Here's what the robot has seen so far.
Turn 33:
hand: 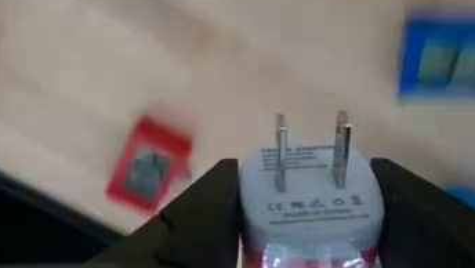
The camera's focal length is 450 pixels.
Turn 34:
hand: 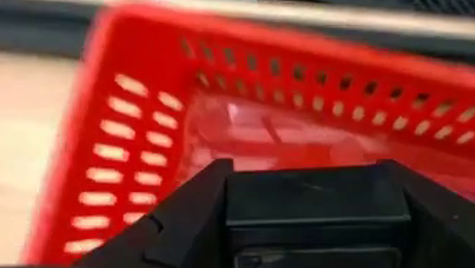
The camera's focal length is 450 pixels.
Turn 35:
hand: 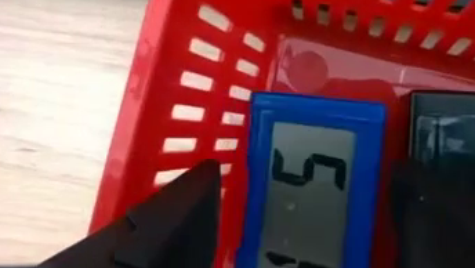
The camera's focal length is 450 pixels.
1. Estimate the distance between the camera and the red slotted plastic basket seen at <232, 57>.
11.5 centimetres
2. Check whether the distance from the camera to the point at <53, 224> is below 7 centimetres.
no
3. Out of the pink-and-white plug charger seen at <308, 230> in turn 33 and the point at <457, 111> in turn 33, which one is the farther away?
the point at <457, 111> in turn 33
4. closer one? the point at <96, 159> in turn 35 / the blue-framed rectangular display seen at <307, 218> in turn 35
the blue-framed rectangular display seen at <307, 218> in turn 35
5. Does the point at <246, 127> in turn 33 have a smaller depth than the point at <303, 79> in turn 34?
no
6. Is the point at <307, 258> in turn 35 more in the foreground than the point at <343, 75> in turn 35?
yes
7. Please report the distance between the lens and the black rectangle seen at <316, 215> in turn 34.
8.0 centimetres
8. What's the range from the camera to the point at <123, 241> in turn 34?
6.8 centimetres
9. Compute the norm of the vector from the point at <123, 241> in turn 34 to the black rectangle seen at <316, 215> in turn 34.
3.3 centimetres
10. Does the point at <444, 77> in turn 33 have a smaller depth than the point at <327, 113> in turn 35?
no
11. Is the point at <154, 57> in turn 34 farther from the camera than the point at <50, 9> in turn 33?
no
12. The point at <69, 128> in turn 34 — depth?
12.6 centimetres
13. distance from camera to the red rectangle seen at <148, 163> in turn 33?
27.6 centimetres
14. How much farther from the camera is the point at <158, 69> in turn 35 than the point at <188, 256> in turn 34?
2.1 centimetres
